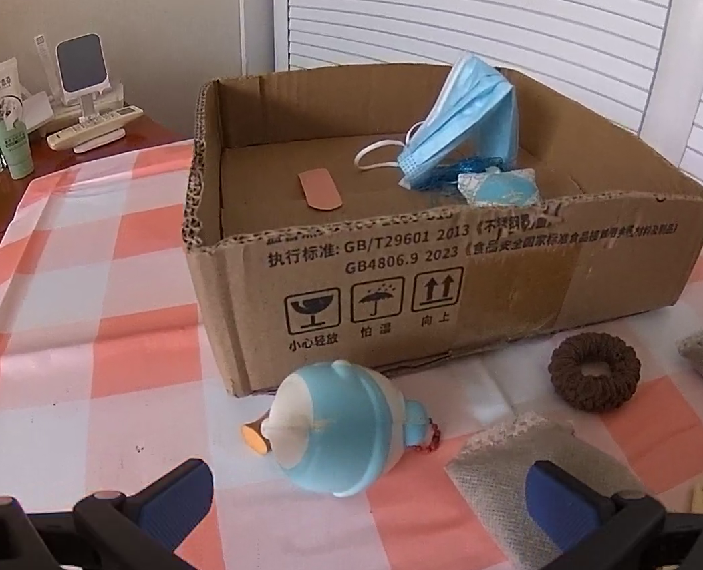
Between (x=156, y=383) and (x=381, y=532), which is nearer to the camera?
(x=381, y=532)

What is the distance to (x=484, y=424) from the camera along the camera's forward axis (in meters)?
0.196

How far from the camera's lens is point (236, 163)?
0.357 metres

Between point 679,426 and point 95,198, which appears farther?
point 95,198

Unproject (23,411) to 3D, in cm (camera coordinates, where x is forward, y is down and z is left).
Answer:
(19.4, 5.4, 15.6)

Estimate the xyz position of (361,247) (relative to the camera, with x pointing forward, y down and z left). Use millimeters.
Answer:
(169, -13, -3)

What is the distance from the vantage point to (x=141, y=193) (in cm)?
35.5

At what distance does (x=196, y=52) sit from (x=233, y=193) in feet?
2.398

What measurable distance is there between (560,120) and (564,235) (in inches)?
7.66

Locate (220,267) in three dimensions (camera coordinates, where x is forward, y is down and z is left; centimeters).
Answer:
(15.8, -0.6, 4.2)

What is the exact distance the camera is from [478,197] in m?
0.272

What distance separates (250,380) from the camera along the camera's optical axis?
0.645ft

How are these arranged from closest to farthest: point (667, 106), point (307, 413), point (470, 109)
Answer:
1. point (307, 413)
2. point (470, 109)
3. point (667, 106)

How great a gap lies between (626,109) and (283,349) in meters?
0.483

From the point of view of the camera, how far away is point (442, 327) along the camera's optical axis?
0.206 m

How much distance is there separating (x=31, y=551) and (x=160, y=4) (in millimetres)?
964

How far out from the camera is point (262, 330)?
180 millimetres

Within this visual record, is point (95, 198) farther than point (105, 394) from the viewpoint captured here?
Yes

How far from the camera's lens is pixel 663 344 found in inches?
9.19

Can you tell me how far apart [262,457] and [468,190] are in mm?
186

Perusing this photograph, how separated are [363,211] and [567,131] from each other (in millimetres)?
175

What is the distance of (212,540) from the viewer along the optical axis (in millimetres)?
156

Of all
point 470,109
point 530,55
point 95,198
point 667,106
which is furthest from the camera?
point 530,55
